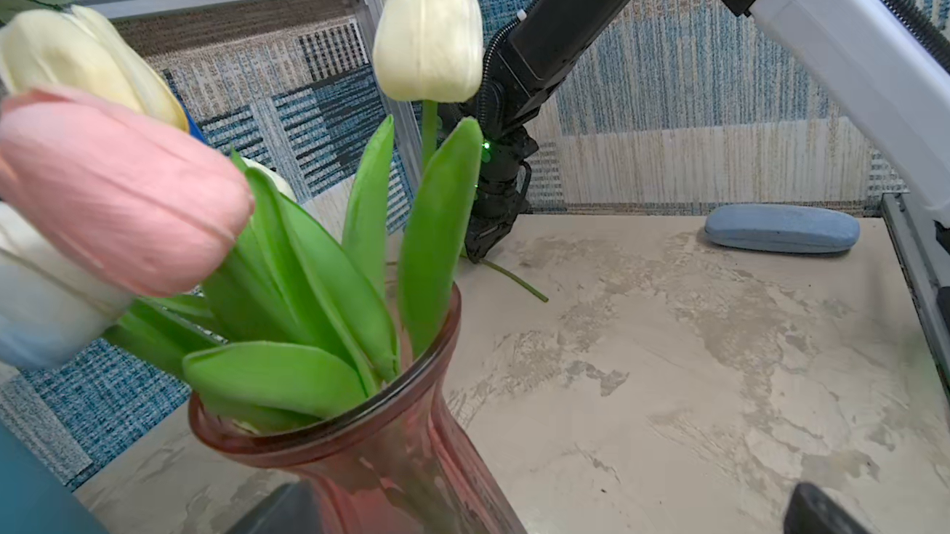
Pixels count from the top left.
A list of the two items meant to run from left to right was accidentally written right to left. Which item heads that mistaken list, the white tulip @ (429, 43) or the pink tulip @ (138, 201)?
the white tulip
If the pink tulip @ (138, 201) is pushed straight away from the white tulip @ (429, 43), which way does the pink tulip @ (138, 201) slide in the image, left or right?
left
In the OpenGL convention, where the camera looks down the negative z axis, which object has the more negative z value, the white tulip @ (429, 43) or the pink tulip @ (138, 201)?
the white tulip
If this photo were converted to a disparity image with closer points shown lighter, which would be darker, the pink tulip @ (138, 201) or the white tulip @ (429, 43)?
the white tulip
